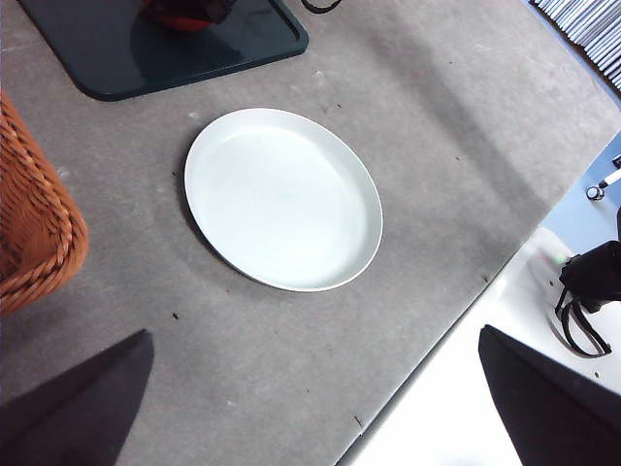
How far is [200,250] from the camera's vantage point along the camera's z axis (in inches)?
13.84

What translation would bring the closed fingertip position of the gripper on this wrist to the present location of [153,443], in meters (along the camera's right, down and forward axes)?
(-0.104, 0.103, 0.156)

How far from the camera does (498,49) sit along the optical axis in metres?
0.744

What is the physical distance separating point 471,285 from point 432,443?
0.552 ft

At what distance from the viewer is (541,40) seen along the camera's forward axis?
848mm

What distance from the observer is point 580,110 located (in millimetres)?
777

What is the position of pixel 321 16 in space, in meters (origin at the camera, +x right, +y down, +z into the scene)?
(0.005, -0.278, 0.569)

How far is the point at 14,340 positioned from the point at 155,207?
0.131 meters

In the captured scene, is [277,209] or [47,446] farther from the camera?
[277,209]

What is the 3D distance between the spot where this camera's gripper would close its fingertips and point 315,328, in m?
0.245

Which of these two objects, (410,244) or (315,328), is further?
(410,244)

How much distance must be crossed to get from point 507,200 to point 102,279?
471 mm

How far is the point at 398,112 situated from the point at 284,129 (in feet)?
0.588

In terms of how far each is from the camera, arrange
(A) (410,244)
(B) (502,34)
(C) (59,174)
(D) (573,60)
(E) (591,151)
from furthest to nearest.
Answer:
1. (D) (573,60)
2. (B) (502,34)
3. (E) (591,151)
4. (A) (410,244)
5. (C) (59,174)

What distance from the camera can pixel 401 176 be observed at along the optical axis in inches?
19.47

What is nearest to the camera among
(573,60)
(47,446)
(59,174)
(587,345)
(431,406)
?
(47,446)

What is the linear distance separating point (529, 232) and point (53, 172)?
50.7 cm

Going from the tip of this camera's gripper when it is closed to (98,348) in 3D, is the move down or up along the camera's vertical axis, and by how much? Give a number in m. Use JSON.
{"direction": "down", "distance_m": 0.046}

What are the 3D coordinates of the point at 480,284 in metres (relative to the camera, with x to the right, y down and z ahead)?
(0.173, 0.055, 0.469)

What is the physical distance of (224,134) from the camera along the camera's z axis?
402mm

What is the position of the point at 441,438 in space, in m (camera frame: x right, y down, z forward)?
(0.102, 0.169, 0.366)

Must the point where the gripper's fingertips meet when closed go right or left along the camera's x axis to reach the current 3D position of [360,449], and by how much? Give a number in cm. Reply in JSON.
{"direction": "right", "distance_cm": 3.1}

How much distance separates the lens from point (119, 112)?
0.377 m

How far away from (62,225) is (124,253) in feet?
0.247

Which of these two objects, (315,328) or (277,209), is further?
(277,209)

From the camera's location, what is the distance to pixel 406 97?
0.569 metres

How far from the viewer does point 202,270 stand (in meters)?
0.345
